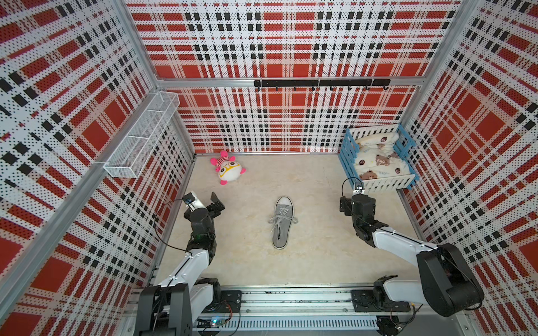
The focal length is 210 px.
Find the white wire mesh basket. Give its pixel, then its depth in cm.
(124, 162), 69.0 cm
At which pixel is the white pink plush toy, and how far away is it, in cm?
(228, 169), 106.4 cm
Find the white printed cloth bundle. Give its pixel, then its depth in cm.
(376, 157), 105.9 cm
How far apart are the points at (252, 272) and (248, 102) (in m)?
0.782
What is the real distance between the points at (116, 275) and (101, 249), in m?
0.124
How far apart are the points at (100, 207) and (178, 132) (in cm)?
55.6
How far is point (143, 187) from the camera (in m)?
0.846
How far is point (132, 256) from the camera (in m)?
0.779
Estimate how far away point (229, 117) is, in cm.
110.4
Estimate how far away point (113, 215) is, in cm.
69.3
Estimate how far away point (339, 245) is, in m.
0.887
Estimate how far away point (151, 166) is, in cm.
89.7
